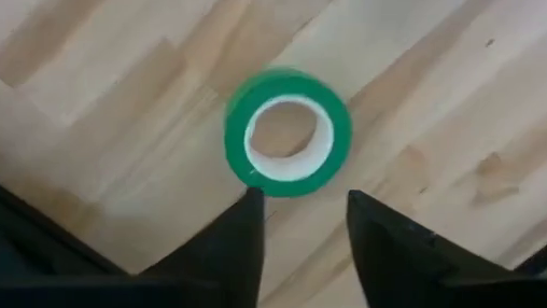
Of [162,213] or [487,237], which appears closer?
[162,213]

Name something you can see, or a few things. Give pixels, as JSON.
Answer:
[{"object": "small ring-shaped roll", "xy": [289, 131]}]

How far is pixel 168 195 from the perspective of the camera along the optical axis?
20.3 cm

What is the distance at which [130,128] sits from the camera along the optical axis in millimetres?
183

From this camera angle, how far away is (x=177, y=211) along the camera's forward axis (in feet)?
0.683

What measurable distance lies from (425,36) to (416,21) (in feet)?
0.036

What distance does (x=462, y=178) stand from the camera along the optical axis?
235 mm

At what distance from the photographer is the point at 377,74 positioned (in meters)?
0.196

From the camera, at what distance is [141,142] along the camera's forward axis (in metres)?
0.187

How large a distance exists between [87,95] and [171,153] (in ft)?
0.167

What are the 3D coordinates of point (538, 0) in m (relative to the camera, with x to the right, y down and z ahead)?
(0.154, -0.089, 0.196)

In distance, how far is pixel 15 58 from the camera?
16.1 cm

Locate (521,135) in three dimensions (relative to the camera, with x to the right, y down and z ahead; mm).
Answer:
(166, -13, 230)

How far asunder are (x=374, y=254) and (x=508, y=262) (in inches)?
10.01

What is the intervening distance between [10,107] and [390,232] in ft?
0.603

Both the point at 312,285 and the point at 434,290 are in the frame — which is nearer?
the point at 434,290

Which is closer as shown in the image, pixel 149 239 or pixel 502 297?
pixel 502 297

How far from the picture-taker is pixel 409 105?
0.680 ft
